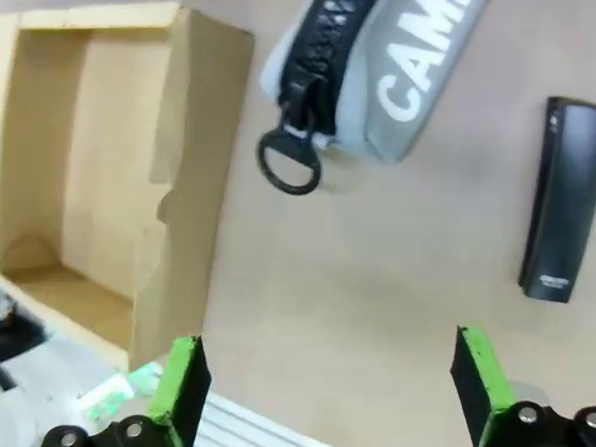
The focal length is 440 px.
Prompt: How much more depth does the point at <7, 385> have than the point at <166, 225>? [cm] A rough figure will do. Just the number.
Response: 17

Prompt: Compared with the point at <352, 235>, is the point at <483, 119> farther from the camera? (yes/no)
Response: No

Prompt: Would you say the point at <553, 152> or the point at <439, 299> is farther from the camera?
Response: point at <439, 299>

Prompt: Based on this photo, what's the distance between the point at <352, 235> and the point at <98, 299>? [cm] A rough figure will do. Just the number.
Response: 23

